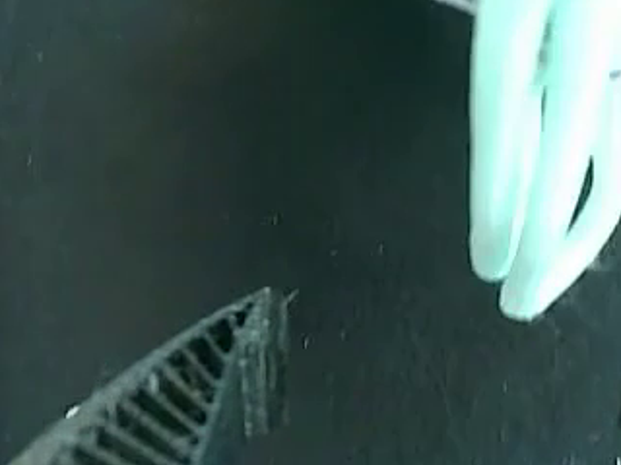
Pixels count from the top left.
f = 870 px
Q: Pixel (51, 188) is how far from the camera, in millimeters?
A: approximately 237 mm
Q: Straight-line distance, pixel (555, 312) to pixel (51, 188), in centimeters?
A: approximately 13.4 cm
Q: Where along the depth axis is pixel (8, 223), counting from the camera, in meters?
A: approximately 0.236 m
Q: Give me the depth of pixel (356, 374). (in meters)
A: approximately 0.203 m
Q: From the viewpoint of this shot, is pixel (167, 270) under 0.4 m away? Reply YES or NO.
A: YES
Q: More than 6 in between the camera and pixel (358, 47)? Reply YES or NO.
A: YES
